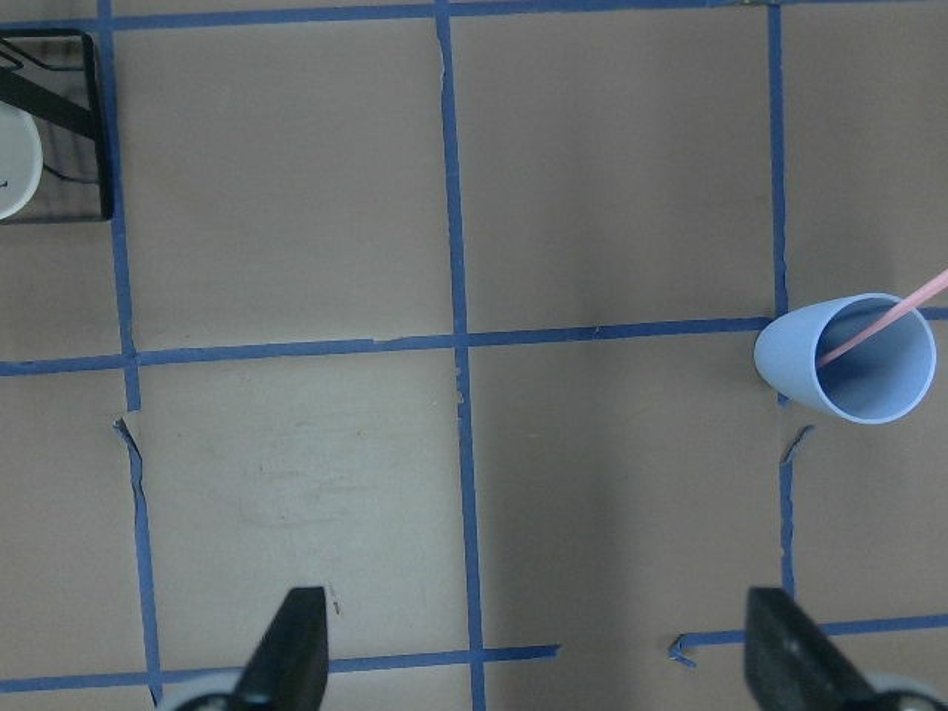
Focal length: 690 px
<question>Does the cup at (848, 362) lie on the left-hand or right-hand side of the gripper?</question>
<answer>right</answer>
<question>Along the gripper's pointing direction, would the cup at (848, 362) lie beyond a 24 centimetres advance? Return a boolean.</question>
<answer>true</answer>
